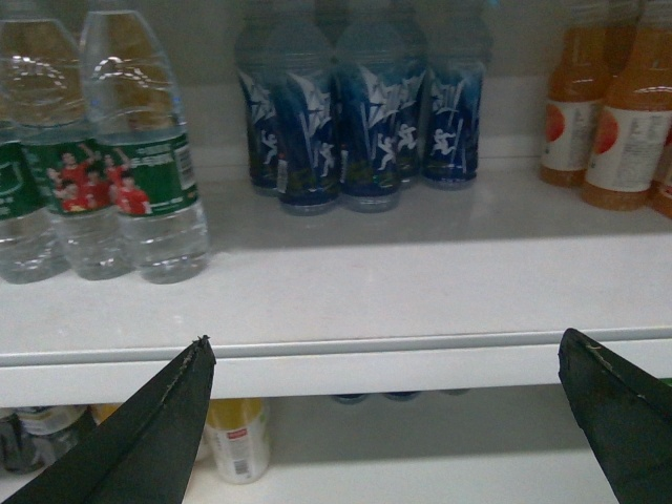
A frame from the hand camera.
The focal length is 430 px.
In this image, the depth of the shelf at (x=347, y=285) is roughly 0.344 meters.
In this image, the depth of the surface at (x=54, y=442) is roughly 0.464 meters.
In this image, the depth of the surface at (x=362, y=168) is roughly 0.440 meters.
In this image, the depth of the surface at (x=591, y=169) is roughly 0.456 meters.
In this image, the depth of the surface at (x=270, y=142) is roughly 0.474 meters.
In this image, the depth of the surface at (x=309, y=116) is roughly 0.409 meters.
